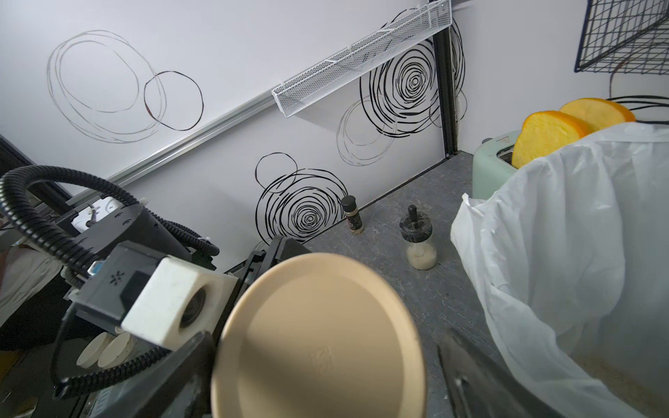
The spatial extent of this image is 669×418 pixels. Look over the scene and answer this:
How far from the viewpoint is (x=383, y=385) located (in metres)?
0.086

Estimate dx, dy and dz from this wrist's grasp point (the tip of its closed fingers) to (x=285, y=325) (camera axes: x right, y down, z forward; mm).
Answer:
(-17, -8, -4)

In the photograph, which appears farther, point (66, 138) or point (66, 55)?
point (66, 138)

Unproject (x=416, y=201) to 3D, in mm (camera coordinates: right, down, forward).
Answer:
(257, -17, 679)

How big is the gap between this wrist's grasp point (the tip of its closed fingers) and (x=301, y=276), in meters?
0.027

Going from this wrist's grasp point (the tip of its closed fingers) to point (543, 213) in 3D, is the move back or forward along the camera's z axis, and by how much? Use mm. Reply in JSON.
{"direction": "forward", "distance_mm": 143}

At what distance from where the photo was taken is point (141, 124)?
21.03 inches

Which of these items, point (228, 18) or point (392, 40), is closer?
point (228, 18)

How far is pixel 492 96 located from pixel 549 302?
21.52 inches

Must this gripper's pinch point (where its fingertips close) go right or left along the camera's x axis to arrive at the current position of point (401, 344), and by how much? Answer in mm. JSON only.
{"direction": "right", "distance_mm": 28}

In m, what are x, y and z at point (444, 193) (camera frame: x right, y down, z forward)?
(0.329, -0.038, 0.661)

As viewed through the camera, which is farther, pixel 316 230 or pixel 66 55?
pixel 316 230

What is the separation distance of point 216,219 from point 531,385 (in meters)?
0.718

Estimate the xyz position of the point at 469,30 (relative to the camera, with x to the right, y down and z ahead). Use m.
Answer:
(0.359, -0.418, 0.589)

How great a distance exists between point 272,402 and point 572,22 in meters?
0.682

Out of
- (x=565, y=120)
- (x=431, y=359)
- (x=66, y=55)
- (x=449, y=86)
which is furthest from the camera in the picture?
(x=449, y=86)

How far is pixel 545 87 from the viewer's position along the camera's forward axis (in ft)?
1.651

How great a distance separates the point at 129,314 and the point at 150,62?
1.949ft

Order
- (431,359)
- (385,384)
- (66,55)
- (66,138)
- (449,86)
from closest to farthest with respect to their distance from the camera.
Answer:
(385,384) → (431,359) → (66,55) → (66,138) → (449,86)

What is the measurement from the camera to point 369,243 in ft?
2.078

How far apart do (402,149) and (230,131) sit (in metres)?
0.528

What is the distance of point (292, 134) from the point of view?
0.652 m

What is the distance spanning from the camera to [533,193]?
232 millimetres

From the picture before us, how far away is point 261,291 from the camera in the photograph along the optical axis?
9.5cm

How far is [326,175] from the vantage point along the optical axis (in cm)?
73.5

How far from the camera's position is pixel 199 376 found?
8.4 centimetres

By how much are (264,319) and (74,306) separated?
8.0 cm
